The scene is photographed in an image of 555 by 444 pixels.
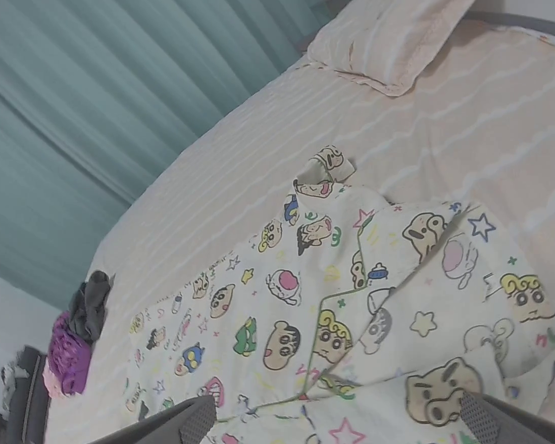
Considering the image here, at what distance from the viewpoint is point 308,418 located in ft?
0.561

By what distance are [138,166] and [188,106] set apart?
502 millimetres

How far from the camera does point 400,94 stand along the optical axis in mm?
429

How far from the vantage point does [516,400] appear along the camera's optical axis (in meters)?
0.088

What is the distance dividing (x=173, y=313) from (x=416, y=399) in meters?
0.421

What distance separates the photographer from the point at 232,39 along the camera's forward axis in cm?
132.9

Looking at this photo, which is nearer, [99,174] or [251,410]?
[251,410]

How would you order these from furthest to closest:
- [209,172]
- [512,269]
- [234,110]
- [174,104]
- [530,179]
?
1. [174,104]
2. [234,110]
3. [209,172]
4. [530,179]
5. [512,269]

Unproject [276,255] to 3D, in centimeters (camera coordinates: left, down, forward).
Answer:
(0.2, 4.4, 34.5)

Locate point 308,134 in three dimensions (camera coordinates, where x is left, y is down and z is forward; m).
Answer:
(-0.060, -0.181, 0.537)

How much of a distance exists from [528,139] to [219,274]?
0.465m

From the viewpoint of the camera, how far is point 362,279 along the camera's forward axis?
238 millimetres

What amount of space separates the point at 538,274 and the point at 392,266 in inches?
5.10

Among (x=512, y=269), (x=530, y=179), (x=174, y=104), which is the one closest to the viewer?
(x=512, y=269)

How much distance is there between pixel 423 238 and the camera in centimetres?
20.6

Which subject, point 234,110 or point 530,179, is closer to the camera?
point 530,179

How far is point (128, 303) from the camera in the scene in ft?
2.085

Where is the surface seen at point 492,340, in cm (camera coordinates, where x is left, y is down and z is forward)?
(-15.6, 8.2, 13.6)

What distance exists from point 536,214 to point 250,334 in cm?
33.0

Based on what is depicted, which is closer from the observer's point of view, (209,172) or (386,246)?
(386,246)

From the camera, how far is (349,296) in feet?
0.765

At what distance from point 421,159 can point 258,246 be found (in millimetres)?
252

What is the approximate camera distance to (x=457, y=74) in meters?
0.376
